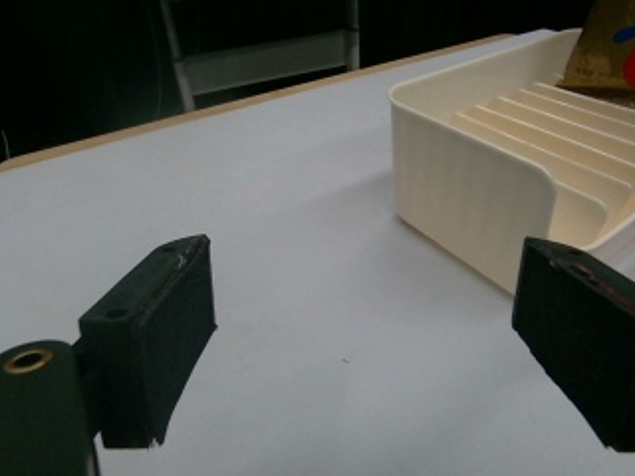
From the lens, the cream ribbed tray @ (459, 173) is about 9 in away.
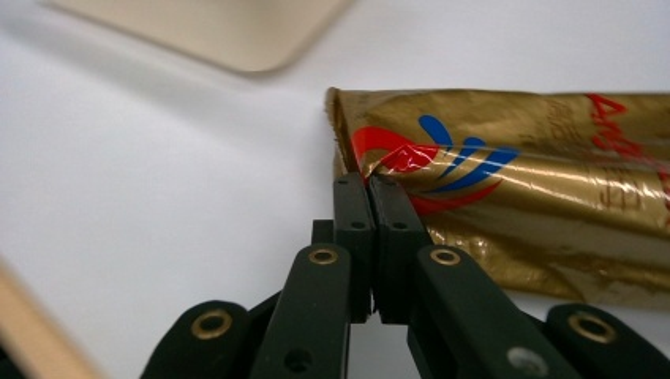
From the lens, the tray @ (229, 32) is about 6 in away.
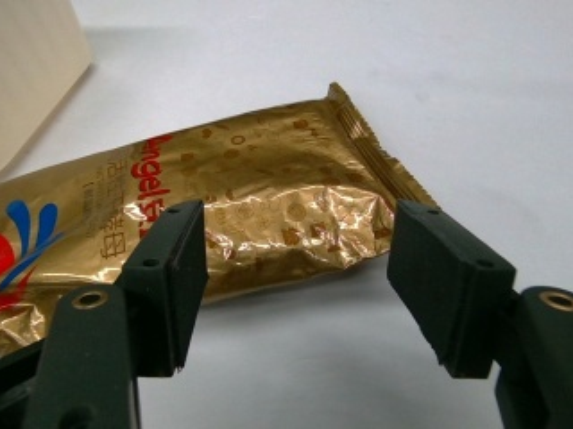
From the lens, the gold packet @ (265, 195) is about 5 in away.
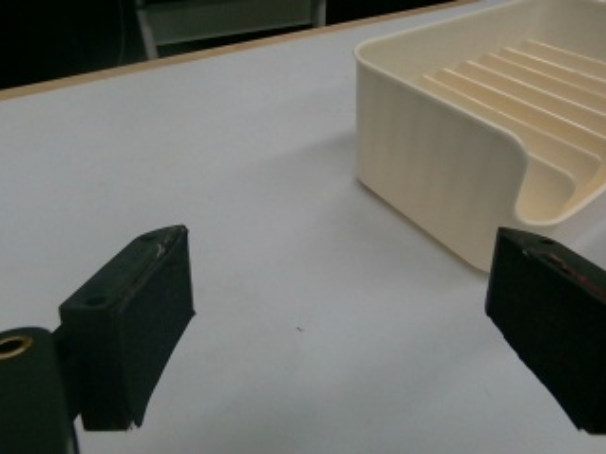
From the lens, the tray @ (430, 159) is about 9 in away.
